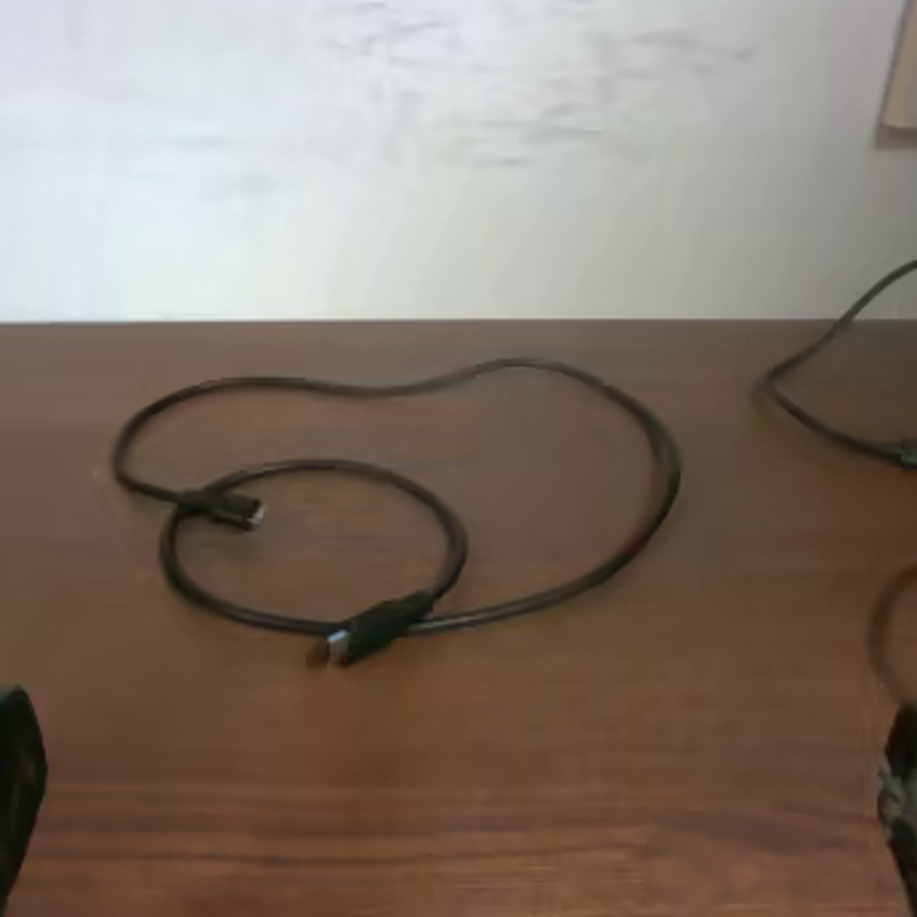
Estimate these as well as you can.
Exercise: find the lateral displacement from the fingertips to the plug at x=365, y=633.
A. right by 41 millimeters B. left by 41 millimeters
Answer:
B
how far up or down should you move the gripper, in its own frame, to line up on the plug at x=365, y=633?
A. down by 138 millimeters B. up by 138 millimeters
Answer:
A
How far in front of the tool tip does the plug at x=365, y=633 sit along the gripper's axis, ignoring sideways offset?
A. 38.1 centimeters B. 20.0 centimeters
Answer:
B
